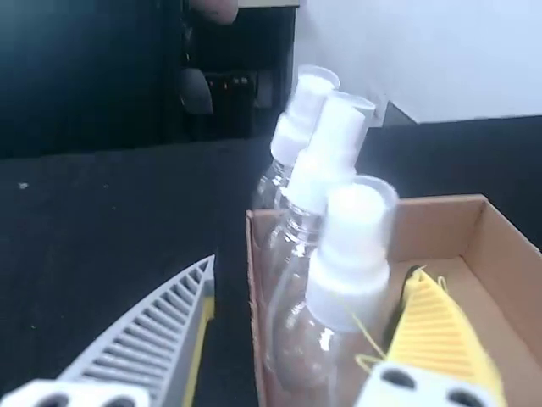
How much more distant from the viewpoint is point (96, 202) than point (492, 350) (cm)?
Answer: 12.1
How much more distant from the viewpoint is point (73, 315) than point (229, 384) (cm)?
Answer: 3.6
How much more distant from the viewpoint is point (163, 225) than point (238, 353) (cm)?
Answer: 9.5
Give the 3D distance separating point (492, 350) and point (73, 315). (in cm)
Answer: 25.5
